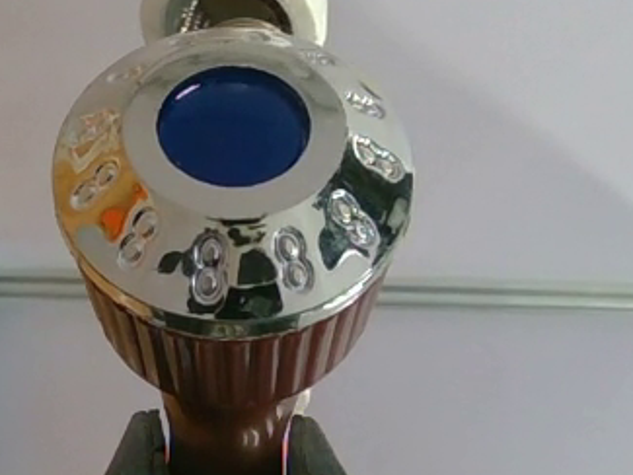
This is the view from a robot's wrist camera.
**How far away does the spot at pixel (226, 347) sit from the point where this was shot (inches)? Number only.**
3.2

**please estimate depth for the spot at pixel (484, 63)
(Unit: inches) Number only.**
26.8

**Depth estimate for the spot at pixel (230, 277), please. (Unit: inches) Number only.**
3.2

